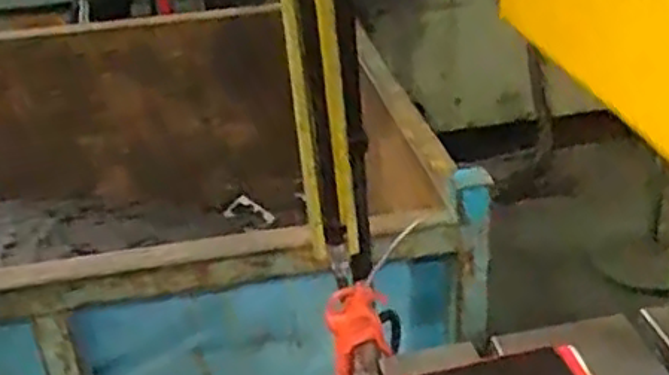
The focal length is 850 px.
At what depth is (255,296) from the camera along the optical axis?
46.32 inches

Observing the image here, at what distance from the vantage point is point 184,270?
1108 millimetres

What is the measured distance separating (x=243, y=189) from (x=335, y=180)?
4.534ft

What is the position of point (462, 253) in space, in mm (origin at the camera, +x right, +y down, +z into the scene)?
(180, 93, 1177)

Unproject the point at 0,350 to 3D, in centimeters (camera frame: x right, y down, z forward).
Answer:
(-44.0, 21.6, 114.0)

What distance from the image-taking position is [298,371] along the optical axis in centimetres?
128.4

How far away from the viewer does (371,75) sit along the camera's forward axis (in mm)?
1545

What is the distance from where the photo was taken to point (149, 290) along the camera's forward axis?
1.112 metres

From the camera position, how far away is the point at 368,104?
5.248ft

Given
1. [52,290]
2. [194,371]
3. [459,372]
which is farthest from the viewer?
[194,371]

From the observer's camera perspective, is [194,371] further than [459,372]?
Yes

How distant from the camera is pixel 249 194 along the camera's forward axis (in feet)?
7.398

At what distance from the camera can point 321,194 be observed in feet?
2.991

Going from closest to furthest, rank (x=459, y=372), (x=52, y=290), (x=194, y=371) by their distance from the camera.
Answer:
(x=459, y=372)
(x=52, y=290)
(x=194, y=371)

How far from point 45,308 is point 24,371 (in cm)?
12.6

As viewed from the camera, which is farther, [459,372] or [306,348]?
[306,348]

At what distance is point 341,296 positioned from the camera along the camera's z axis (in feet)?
2.976

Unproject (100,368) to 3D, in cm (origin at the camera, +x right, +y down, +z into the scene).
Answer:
(-32.2, 25.1, 118.2)

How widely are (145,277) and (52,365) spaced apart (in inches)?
7.77

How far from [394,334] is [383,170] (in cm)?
31.9

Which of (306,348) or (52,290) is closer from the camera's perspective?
(52,290)

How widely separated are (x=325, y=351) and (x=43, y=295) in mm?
415

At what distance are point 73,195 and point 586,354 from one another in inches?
59.83
